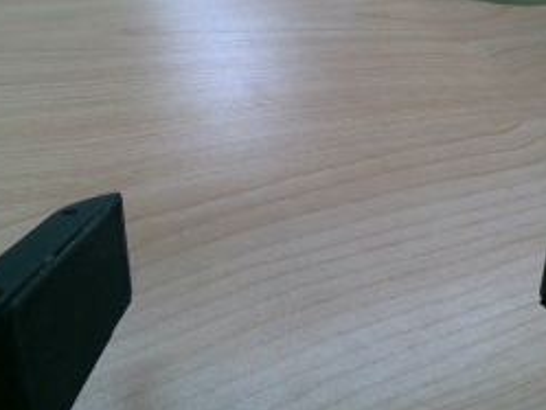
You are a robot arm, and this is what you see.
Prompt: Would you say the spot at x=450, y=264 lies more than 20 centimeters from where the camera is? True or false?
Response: false

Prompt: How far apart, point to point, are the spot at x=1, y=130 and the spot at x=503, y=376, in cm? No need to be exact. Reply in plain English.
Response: Approximately 18 centimeters.

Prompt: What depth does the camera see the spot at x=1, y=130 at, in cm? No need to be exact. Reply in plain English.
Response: 17 centimeters, roughly.

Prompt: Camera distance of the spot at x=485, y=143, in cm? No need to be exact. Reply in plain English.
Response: About 19 centimeters from the camera.

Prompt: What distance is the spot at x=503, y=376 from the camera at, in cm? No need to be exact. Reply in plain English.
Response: Estimated at 13 centimeters.

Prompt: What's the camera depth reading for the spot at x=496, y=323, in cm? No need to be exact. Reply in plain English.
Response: 14 centimeters from the camera.

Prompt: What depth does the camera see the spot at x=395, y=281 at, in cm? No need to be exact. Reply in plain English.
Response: 14 centimeters from the camera.

